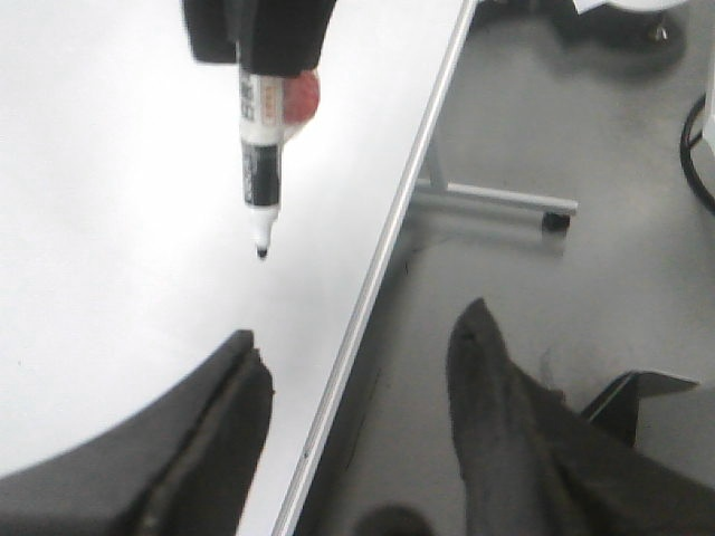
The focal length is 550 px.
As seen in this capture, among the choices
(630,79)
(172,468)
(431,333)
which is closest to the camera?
(172,468)

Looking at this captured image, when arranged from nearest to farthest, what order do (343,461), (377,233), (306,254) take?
1. (306,254)
2. (377,233)
3. (343,461)

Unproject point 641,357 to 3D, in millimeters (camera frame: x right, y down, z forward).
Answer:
(572, 231, 1116)

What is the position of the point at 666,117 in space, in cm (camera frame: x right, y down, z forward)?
(77.0, -31.4, 138.2)

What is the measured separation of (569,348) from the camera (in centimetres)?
115.3

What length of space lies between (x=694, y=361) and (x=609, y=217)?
36.0 centimetres

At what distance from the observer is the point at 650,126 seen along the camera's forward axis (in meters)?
1.380

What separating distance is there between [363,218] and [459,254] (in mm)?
876

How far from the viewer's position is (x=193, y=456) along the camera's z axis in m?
0.077

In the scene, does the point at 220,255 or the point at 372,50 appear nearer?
the point at 220,255

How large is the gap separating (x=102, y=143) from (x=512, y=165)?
1213mm

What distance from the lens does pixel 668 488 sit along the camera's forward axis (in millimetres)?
65

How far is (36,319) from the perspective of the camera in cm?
32.4

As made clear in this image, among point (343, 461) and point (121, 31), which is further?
point (343, 461)

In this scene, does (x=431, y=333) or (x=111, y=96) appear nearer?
(x=111, y=96)

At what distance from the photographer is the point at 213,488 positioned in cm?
8.6

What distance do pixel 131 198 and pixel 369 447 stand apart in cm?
89.5

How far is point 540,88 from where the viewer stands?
1521 millimetres

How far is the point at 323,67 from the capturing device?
17.79 inches

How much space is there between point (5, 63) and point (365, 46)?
0.275 meters

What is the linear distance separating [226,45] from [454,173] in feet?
4.309

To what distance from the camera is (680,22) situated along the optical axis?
151.0cm

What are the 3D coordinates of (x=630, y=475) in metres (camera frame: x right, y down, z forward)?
(0.034, 0.029, 0.069)
